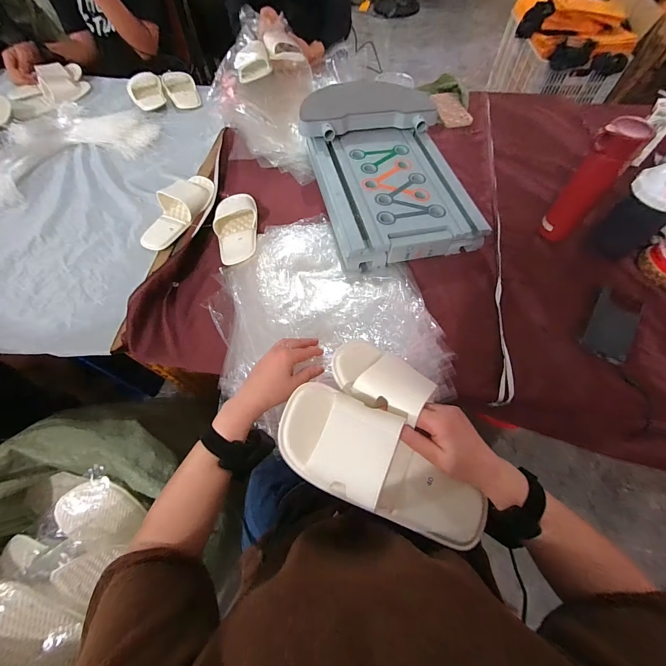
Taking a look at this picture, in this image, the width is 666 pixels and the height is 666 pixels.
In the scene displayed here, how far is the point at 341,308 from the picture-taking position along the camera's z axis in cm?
57.2

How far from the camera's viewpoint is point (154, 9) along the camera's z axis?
135.8 centimetres

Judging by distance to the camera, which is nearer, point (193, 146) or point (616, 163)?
point (616, 163)

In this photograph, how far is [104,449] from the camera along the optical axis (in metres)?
0.57

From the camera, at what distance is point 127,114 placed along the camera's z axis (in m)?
0.97

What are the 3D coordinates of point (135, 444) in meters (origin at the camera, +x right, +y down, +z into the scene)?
(-0.383, 0.217, 0.595)

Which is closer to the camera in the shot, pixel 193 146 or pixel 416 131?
pixel 416 131

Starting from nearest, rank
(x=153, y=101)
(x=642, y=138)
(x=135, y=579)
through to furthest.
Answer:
(x=135, y=579)
(x=642, y=138)
(x=153, y=101)

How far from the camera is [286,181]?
2.683 feet

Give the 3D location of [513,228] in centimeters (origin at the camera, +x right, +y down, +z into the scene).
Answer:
(42.4, -24.6, 71.9)

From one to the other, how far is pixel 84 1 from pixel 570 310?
2.00m

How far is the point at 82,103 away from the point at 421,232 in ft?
3.84

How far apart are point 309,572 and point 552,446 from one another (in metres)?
1.23

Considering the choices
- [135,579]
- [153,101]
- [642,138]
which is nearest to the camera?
[135,579]

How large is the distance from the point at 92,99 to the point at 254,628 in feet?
4.78

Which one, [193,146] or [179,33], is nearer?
[193,146]

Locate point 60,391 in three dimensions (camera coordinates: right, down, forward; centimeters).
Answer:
(-89.6, 19.1, 100.7)

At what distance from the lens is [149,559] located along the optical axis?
330 millimetres

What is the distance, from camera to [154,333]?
59.7 centimetres

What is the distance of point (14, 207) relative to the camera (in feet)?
2.58

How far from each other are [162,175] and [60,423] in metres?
0.66

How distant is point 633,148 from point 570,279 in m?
0.22

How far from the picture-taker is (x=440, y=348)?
54.4cm
